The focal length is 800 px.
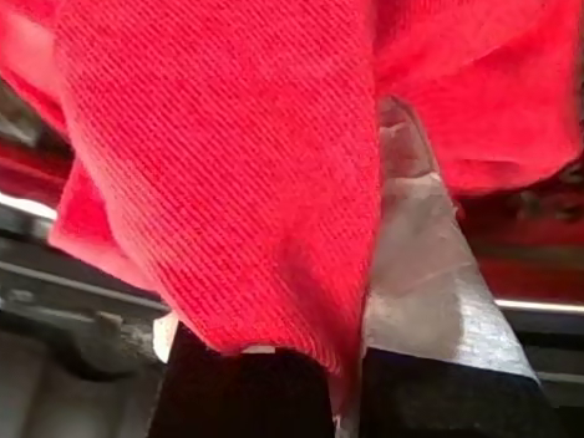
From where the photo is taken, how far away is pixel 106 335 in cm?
21.3

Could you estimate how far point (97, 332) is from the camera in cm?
21.2

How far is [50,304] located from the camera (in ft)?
0.69

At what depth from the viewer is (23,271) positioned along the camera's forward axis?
21.0 centimetres
